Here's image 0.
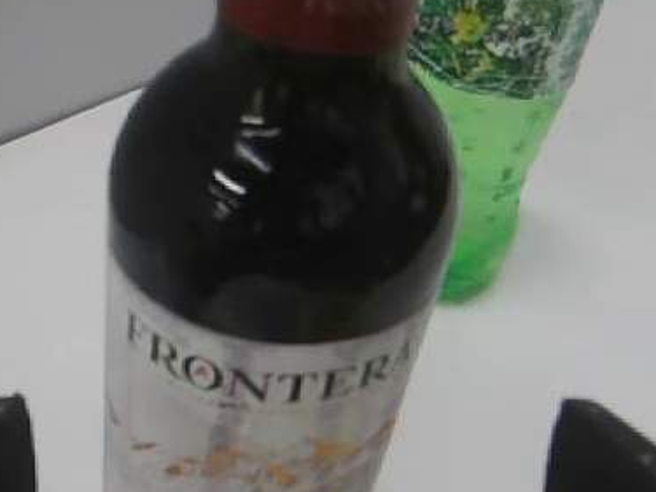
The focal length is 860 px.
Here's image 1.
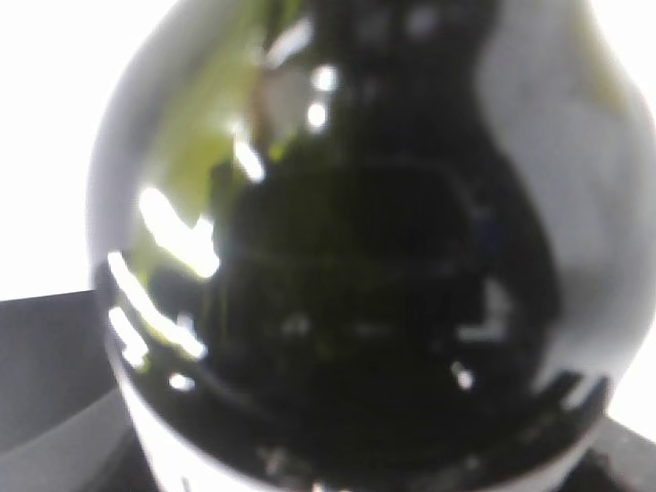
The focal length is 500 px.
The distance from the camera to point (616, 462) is 67 millimeters.
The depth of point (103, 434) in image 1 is 74 millimeters.
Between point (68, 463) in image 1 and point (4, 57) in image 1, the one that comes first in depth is point (68, 463) in image 1.
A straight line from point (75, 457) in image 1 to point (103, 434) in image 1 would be 6 millimeters long.
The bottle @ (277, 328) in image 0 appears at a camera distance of 124 millimeters.
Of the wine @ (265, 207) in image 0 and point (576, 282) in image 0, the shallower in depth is the wine @ (265, 207) in image 0.
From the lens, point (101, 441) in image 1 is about 72 millimeters away.
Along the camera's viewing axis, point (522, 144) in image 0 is 292 millimeters out.
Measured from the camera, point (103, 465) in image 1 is 66 millimeters away.
